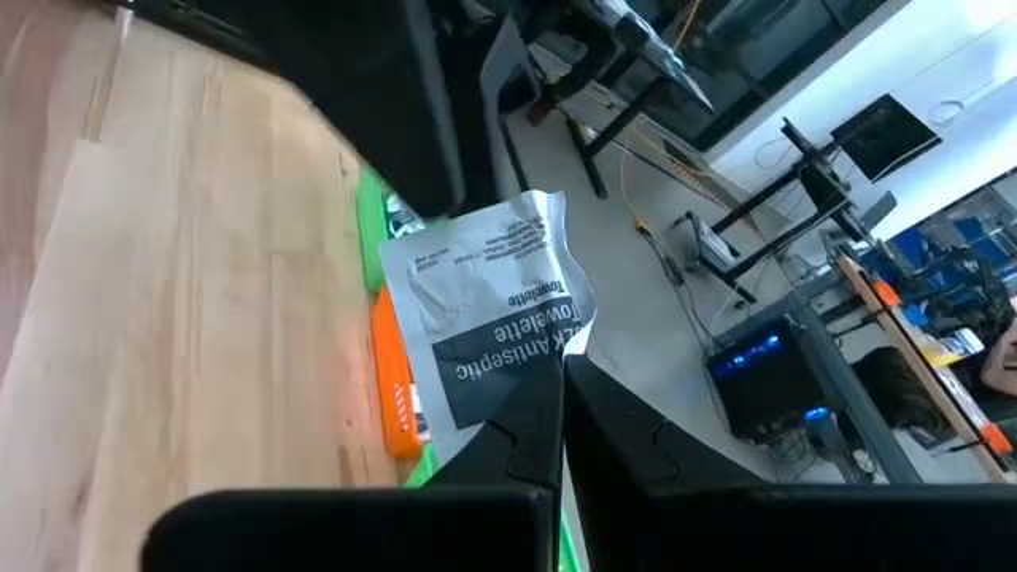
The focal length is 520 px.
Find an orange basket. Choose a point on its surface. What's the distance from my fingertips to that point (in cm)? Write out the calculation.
Where the fingertips would meet: at (568, 374), depth ≈ 10.9 cm
Orange basket: at (404, 444), depth ≈ 36.9 cm
Forward = object depth - fingertip depth = 36.9 - 10.9 = 26.0 cm
Right of the fingertips ≈ -9.2 cm
Down from the fingertips ≈ 9.5 cm
Straight-line distance = √(forward² + right² + down²) = √(26.0² + (-9.2)² + 9.5²) = 29.2 cm
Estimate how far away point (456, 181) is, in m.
0.114
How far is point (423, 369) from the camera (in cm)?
11.1
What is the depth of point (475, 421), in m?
0.110
